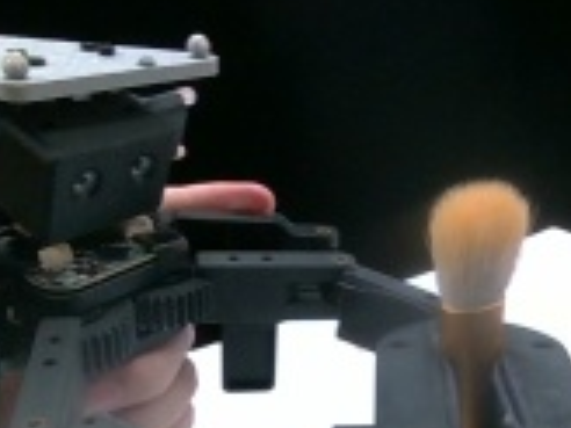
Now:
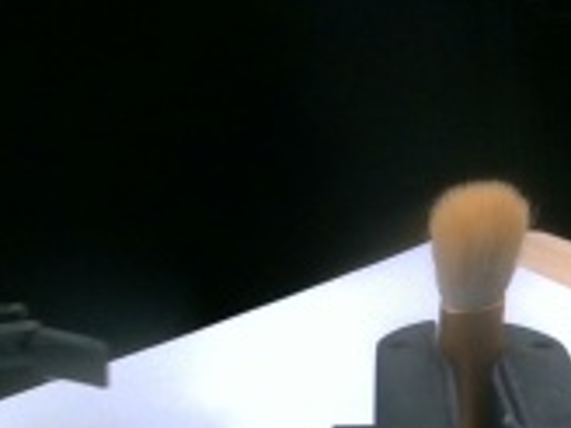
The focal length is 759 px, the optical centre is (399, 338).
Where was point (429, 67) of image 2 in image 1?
[534, 50]
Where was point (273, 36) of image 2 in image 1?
[376, 17]
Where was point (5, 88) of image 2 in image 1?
hidden
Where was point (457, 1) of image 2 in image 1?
out of view
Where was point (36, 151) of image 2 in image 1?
hidden
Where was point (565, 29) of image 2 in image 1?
out of view
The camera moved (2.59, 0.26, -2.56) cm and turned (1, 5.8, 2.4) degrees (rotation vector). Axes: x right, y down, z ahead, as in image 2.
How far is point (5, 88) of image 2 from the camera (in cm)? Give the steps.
Match in image 1: hidden, so can't triangulate
Estimated depth ≈ 105.2 cm
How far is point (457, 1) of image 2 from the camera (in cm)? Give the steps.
Match in image 1: out of view, so can't triangulate
Estimated depth ≈ 146.2 cm
